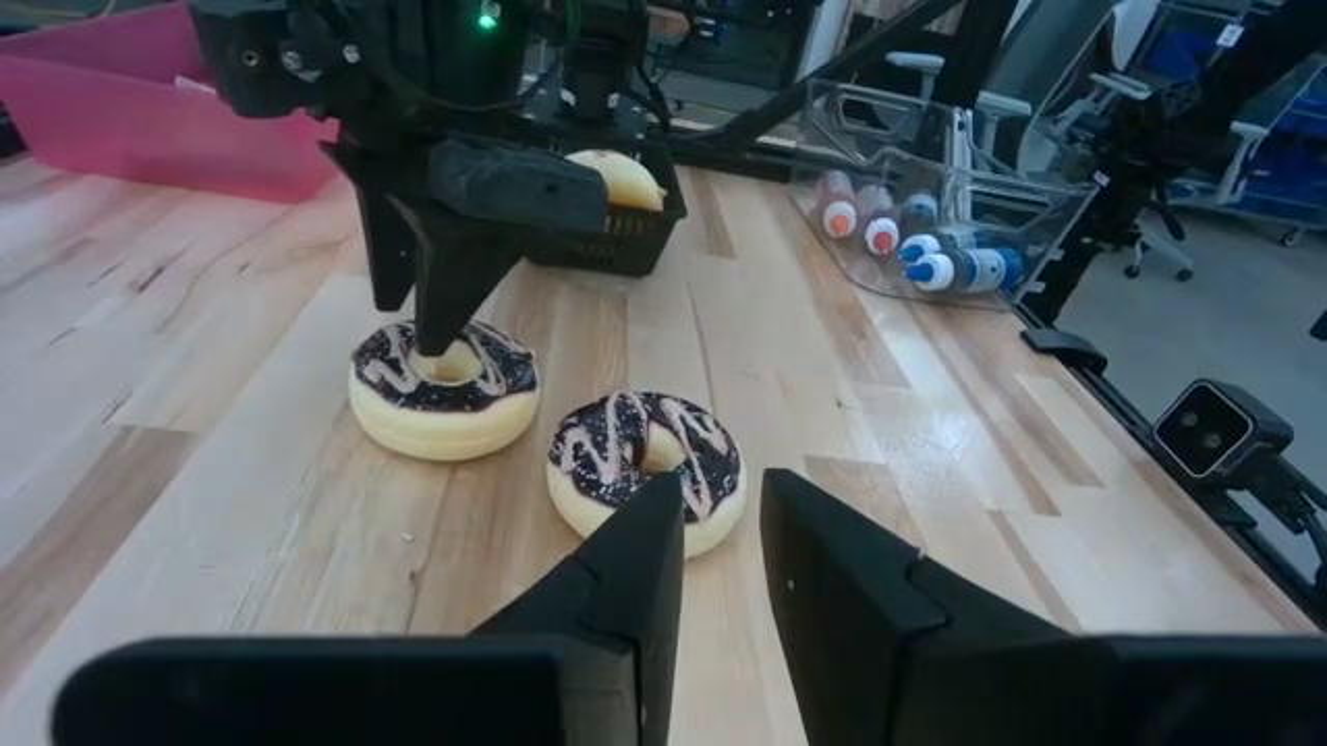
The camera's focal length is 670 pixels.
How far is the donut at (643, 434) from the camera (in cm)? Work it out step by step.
True size ≈ 7.9 cm
Edge pixels: (551, 450), (744, 489)
Apparent size = √((744 − 551)² + (489 − 450)²) = 197 px
Depth = focal length × true size ÷ apparent size = 670 × 7.9 ÷ 197 = 26.9 cm
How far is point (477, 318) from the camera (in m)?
0.386
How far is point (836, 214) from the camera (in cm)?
57.9
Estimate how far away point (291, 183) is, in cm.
45.0
